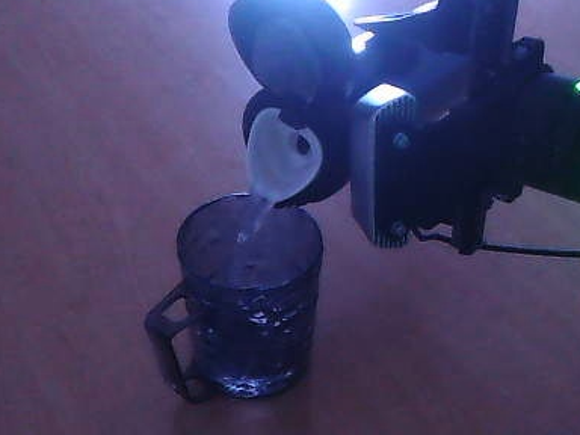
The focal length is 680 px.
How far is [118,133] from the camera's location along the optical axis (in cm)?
61.5

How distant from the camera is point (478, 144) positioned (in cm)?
32.0

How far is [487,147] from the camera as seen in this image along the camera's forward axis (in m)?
0.32

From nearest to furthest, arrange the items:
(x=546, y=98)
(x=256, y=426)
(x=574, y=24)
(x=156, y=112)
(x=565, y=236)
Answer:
(x=546, y=98)
(x=256, y=426)
(x=565, y=236)
(x=156, y=112)
(x=574, y=24)

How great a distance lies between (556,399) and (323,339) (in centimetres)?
15.1

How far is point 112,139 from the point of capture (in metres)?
0.61

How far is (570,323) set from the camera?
456 millimetres

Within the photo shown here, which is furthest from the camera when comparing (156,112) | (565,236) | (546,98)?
(156,112)

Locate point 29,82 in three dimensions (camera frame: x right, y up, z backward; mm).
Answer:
(-241, 125, -674)

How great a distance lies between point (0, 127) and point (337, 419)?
0.40 meters

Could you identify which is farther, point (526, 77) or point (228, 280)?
point (228, 280)

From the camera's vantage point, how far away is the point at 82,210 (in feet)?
1.76

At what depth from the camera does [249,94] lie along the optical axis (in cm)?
67.1

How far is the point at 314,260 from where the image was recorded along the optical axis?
0.36 meters

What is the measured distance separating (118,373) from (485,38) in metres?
0.28

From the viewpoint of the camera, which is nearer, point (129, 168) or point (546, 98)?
point (546, 98)

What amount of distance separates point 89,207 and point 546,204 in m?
0.36

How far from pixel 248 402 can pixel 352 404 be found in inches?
2.46

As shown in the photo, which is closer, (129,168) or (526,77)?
(526,77)

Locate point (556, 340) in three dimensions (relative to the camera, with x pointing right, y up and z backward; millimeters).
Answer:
(179, -82, -444)

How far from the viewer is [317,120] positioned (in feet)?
1.04

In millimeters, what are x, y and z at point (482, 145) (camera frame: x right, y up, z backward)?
(91, 34, -321)

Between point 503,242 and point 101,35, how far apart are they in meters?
0.47
